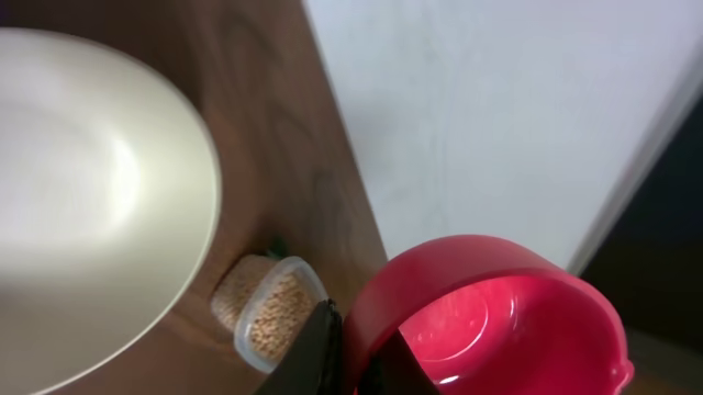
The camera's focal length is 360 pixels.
Please report the distance between the lens and the spot at (2, 204). Report lengths in mm. Answer in a sentence.
The spot at (2, 204) appears at a camera distance of 187 mm.
So which is further, the spot at (438, 324) or the spot at (665, 249)? Answer in a sentence.
Out of the spot at (438, 324) and the spot at (665, 249), the one further from the camera is the spot at (665, 249).
Depth reading at the spot at (272, 171) (mm)? Answer in a sentence.
The depth of the spot at (272, 171) is 435 mm.
Can you tell how far the spot at (280, 229) is from the camera (mm)? Answer in a sentence.
Measured from the camera, the spot at (280, 229) is 483 mm away.
i need the depth for the spot at (483, 341)
Report lengths in mm. Answer in a sentence.
The camera depth at the spot at (483, 341) is 125 mm.
Calculate the distance from the spot at (483, 341) to the spot at (665, 249). Report lengths in mm. Answer in a sentence.
Between the spot at (483, 341) and the spot at (665, 249), the distance is 496 mm.
How far apart, point to point, are the spot at (438, 324) and the spot at (280, 229) (mm)? Answer in a sentence.
The Euclidean distance from the spot at (438, 324) to the spot at (280, 229) measures 388 mm.
i need the depth for the spot at (523, 288)
Report lengths in mm. Answer in a sentence.
The distance between the lens and the spot at (523, 288) is 111 mm.
